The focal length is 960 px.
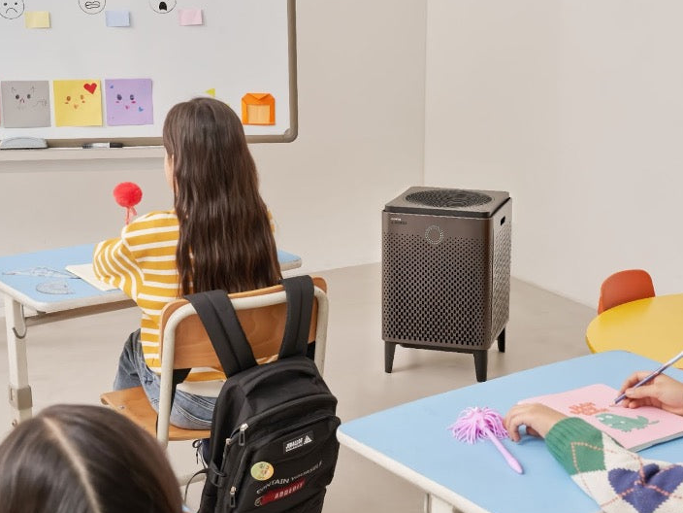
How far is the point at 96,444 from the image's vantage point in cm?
83

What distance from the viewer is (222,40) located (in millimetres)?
4480

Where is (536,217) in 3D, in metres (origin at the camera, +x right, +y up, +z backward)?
(1.00, 0.20, -4.91)

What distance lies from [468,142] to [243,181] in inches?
125

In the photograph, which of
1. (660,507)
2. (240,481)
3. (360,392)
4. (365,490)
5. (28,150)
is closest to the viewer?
(660,507)

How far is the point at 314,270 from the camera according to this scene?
539 cm

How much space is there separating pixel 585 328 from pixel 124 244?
2589 mm

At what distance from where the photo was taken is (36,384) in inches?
144

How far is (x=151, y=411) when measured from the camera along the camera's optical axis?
237cm

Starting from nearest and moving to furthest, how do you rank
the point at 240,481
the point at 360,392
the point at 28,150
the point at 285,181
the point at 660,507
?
the point at 660,507, the point at 240,481, the point at 360,392, the point at 28,150, the point at 285,181

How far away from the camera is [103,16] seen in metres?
4.23

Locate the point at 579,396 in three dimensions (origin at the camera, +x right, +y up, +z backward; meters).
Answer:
(0.42, -0.25, -1.69)

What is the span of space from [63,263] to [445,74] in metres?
3.13

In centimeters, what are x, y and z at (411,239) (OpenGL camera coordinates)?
(27, 6, -363)

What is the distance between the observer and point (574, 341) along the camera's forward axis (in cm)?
411

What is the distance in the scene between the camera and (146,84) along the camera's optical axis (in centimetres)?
435

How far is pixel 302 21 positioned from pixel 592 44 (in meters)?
1.52

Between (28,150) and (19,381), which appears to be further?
(28,150)

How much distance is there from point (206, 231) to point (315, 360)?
0.39m

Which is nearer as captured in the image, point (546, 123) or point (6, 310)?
point (6, 310)

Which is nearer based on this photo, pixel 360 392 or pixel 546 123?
pixel 360 392

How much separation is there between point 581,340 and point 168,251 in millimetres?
2369

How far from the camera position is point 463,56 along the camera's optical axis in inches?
206
